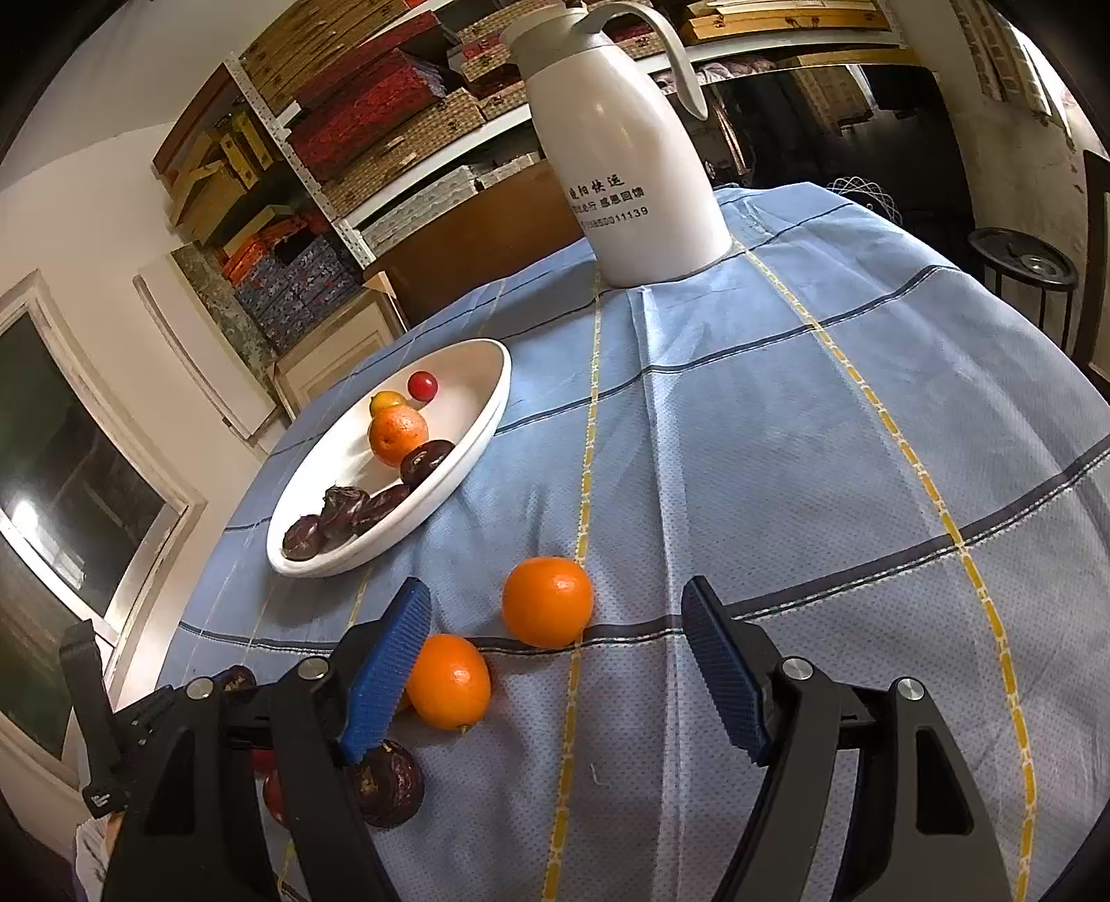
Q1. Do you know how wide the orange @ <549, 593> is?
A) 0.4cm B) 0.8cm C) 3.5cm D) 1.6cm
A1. C) 3.5cm

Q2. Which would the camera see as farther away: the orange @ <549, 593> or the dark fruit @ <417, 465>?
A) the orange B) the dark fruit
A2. B) the dark fruit

